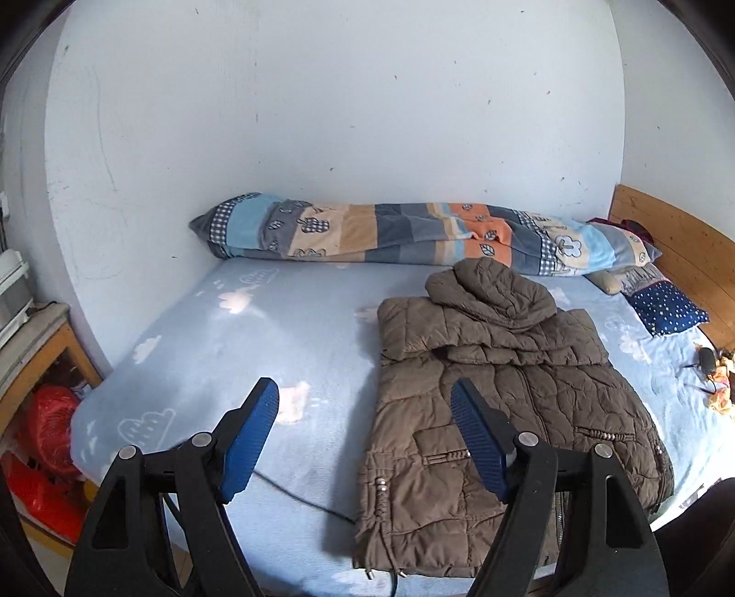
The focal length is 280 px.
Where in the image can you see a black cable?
(303, 500)

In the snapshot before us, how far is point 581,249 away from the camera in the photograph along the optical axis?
29.92 inches

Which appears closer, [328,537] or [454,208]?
[328,537]

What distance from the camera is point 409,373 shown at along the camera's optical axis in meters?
0.44

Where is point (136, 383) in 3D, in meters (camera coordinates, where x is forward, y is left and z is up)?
(0.408, 0.450, -0.149)

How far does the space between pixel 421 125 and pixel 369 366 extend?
1.08 m

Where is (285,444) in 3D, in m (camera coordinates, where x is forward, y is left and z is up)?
(0.362, 0.115, -0.197)

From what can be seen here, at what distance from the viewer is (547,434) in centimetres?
31.9

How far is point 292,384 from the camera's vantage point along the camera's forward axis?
0.47 metres

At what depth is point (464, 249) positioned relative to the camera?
0.85 m

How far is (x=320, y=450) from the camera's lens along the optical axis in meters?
0.36

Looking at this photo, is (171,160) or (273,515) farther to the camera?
(171,160)

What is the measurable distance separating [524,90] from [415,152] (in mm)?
658

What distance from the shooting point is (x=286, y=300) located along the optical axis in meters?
0.70

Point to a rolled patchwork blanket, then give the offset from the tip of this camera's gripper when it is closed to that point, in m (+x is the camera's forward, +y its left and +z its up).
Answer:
(413,234), offset (0.734, -0.153, 0.265)

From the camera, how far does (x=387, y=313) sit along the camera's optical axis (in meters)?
0.56

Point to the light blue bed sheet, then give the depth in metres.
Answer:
(257, 349), 0.538 metres

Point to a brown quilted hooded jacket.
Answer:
(495, 380)

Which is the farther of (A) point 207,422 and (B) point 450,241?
(B) point 450,241

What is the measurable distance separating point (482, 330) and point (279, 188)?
116.3cm

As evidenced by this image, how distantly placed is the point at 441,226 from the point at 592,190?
41.86 inches
